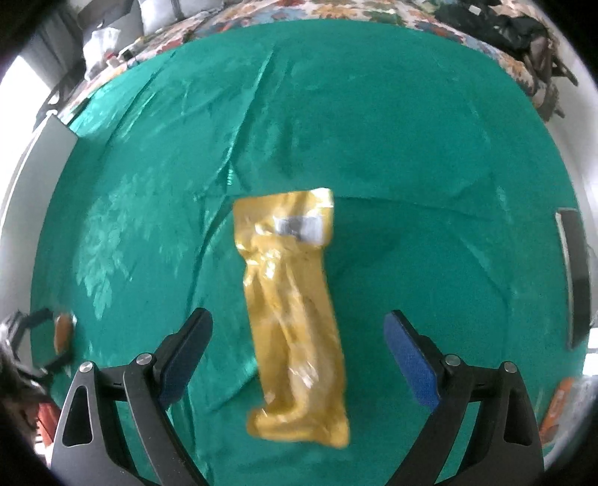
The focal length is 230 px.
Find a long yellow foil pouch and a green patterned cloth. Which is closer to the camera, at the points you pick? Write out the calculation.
Long yellow foil pouch: at (293, 310), depth ≈ 12.4 cm
Green patterned cloth: at (373, 112), depth ≈ 17.5 cm
Comparison: 12.4 < 17.5
Closer: long yellow foil pouch
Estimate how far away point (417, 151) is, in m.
0.16
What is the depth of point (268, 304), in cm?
13.2
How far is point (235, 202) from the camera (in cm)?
14.7
